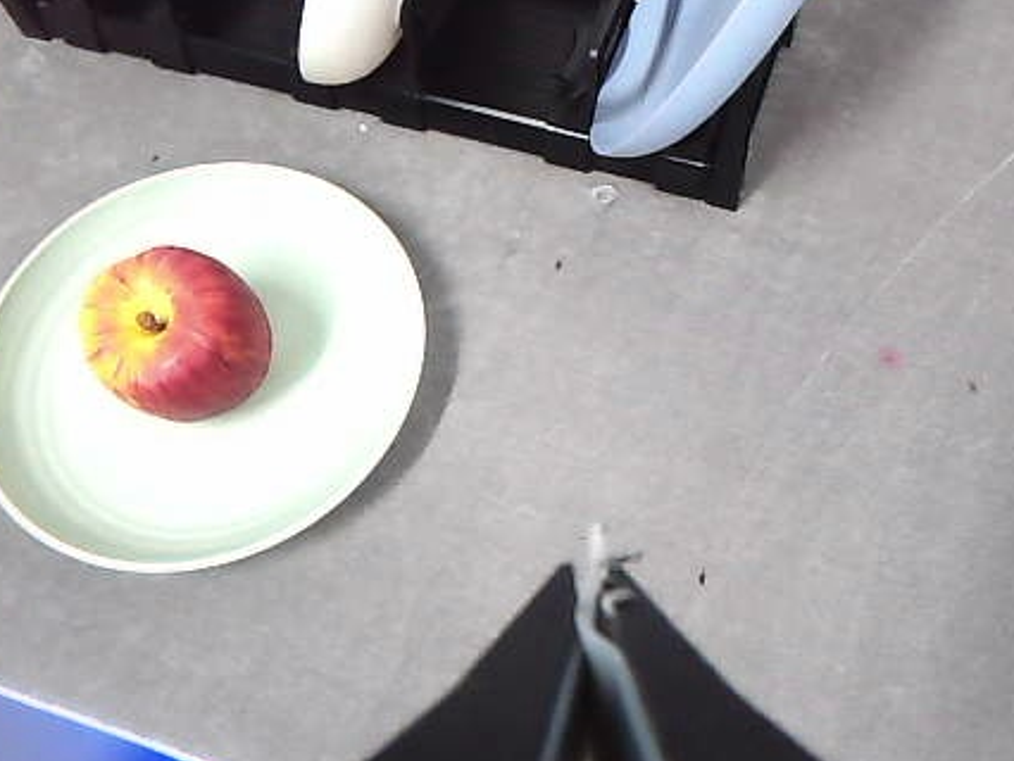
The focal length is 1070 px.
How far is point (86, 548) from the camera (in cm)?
44.0
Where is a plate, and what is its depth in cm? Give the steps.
Location: (132, 491)
Edge pixels: (31, 532), (361, 202)
Span in the image = sqrt((361 - 31)^2 + (532 - 202)^2) = 467 px
Actual span ≈ 20.1 cm
Distance = focal length * actual span / span in the image = 1070 * 20.1 / 467 = 46.1 cm
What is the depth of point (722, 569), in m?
0.445
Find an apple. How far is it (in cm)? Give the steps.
Location: (174, 324)
Edge pixels: (94, 368), (258, 300)
Span in the image = sqrt((258 - 94)^2 + (368 - 300)^2) = 178 px
Actual span ≈ 6.8 cm
Distance = focal length * actual span / span in the image = 1070 * 6.8 / 178 = 40.9 cm
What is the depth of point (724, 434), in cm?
47.0
